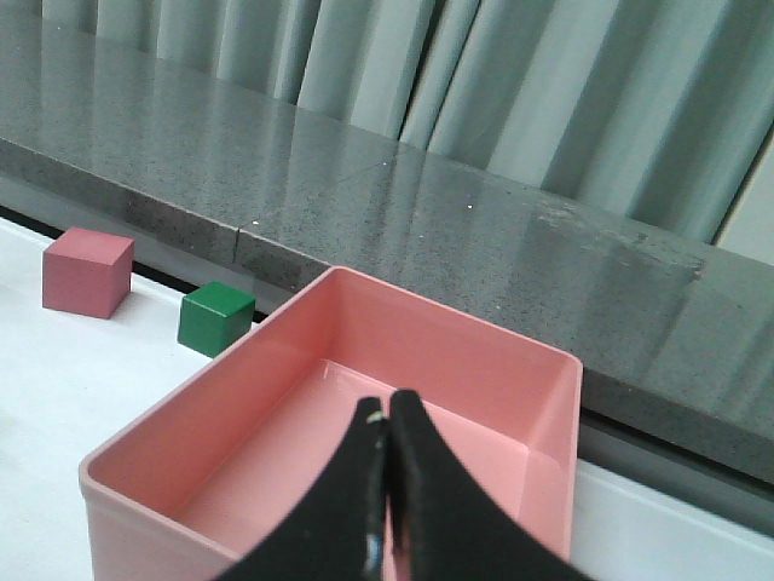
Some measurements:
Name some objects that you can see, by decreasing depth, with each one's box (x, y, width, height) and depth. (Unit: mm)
- gray curtain: [0, 0, 774, 241], 1054 mm
- red block: [42, 228, 92, 90], 549 mm
- green block: [178, 282, 77, 75], 540 mm
- pink plastic bin: [80, 268, 502, 313], 422 mm

